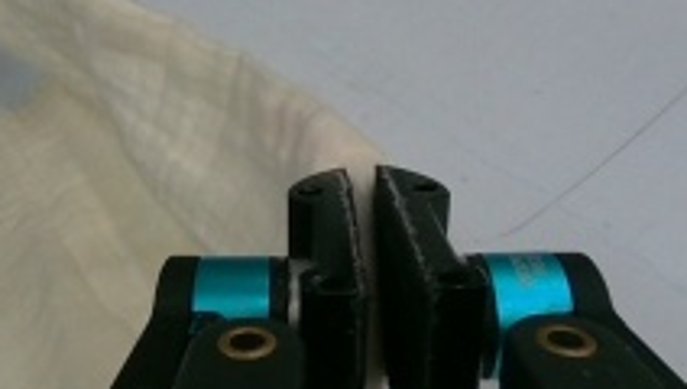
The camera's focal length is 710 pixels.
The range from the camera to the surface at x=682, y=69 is 26.1 cm.
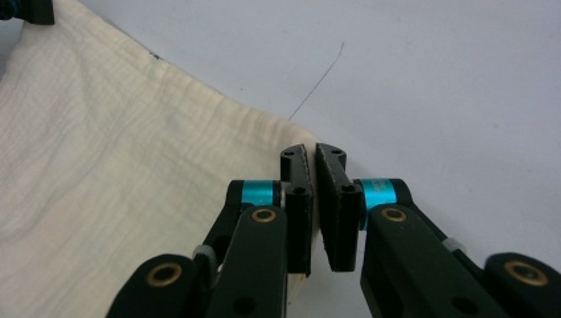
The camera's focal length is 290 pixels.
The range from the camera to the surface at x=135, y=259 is 14.0 cm.
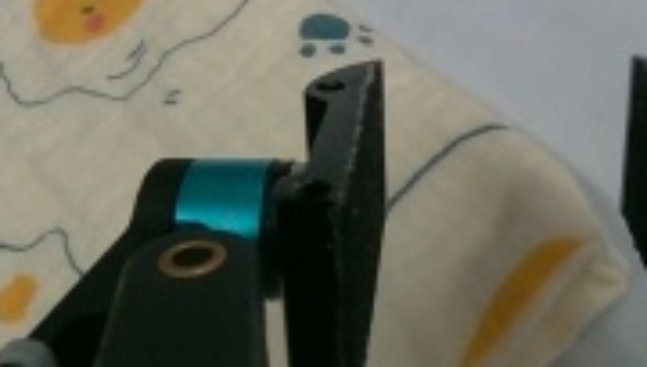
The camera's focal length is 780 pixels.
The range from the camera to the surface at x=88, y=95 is 18.9 cm.
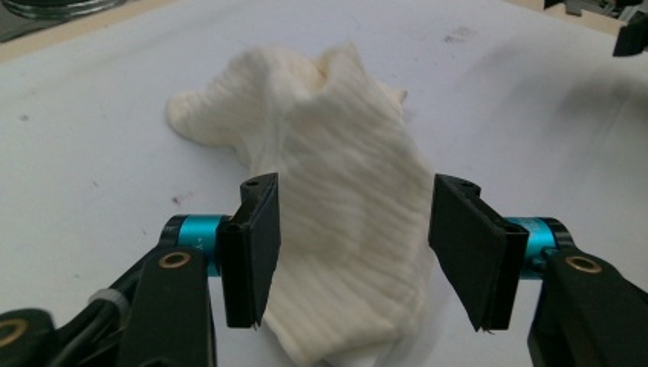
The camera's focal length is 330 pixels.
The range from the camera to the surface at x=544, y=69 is 34.5 cm.
